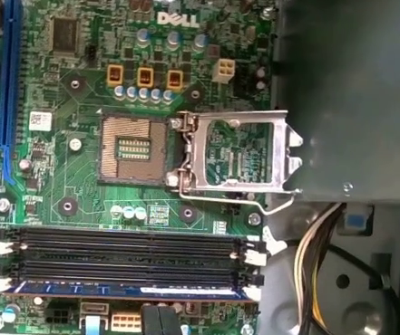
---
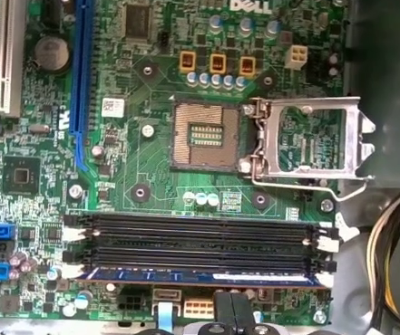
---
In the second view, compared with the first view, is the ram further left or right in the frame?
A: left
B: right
B
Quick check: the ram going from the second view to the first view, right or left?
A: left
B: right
A
